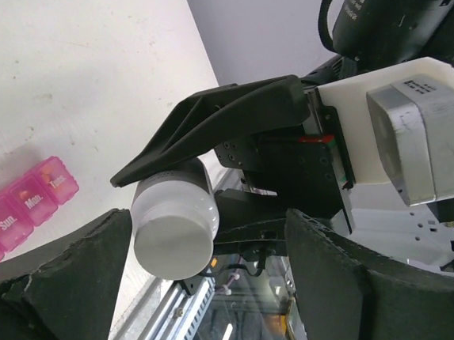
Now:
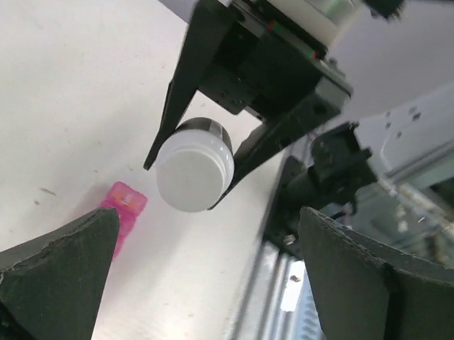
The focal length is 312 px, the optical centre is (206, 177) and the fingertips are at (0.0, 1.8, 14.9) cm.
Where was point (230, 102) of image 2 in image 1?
[228, 156]
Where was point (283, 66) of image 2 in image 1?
[314, 176]
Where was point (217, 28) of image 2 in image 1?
[285, 115]
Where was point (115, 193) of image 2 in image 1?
[46, 168]
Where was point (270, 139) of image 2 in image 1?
[258, 226]
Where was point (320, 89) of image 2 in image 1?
[335, 220]
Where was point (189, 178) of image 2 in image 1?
[177, 247]
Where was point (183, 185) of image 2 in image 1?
[166, 250]
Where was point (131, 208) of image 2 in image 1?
[56, 192]
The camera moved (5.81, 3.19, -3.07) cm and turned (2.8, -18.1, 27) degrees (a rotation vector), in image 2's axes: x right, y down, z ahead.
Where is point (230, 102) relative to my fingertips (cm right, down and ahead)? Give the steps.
Match in image 1: (228, 156)
Lens distortion: small
Corrected for the turn = (228, 156) rotated by (-2.8, 18.1, -27) degrees = (319, 138)
Disparity in x = 319 - 230 = 89 px
Pixels from centre = 319 - 206 = 113 px
Depth = (focal length * move right - pixels from centre * move ahead) / disparity = (312 * 5.81 - 113 * (-3.07)) / 89 = (1812.72 - (-346.91)) / 89 = 2159.63 / 89 = 24.3 cm
Right of the camera = (x - centre x) * depth / focal length = (230 - 206) * 24.3 / 312 = 1.9 cm
Down from the camera = (y - centre y) * depth / focal length = (102 - 177) * 24.3 / 312 = -5.8 cm
From the fingertips = (right, down, depth) - fingertips = (1.9, -5.8, 24.3) - (0.0, 1.8, 14.9) = (1.9, -7.6, 9.4) cm
Between the fingers? no
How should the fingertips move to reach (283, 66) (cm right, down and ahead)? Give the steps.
Match in image 1: (314, 176)
Lens distortion: small
Corrected for the turn = (314, 176) rotated by (-2.8, 18.1, -27) degrees = (426, 109)
Disparity in x = 426 - 283 = 143 px
Pixels from centre = 426 - 206 = 220 px
Depth = (focal length * move right - pixels from centre * move ahead) / disparity = (312 * 5.81 - 220 * (-3.07)) / 143 = (1812.72 - (-675.4)) / 143 = 2488.12 / 143 = 17.4 cm
Right of the camera = (x - centre x) * depth / focal length = (283 - 206) * 17.4 / 312 = 4.3 cm
Down from the camera = (y - centre y) * depth / focal length = (66 - 177) * 17.4 / 312 = -6.2 cm
From the fingertips = (right, down, depth) - fingertips = (4.3, -6.2, 17.4) - (0.0, 1.8, 14.9) = (4.3, -8.0, 2.5) cm
Between the fingers? no
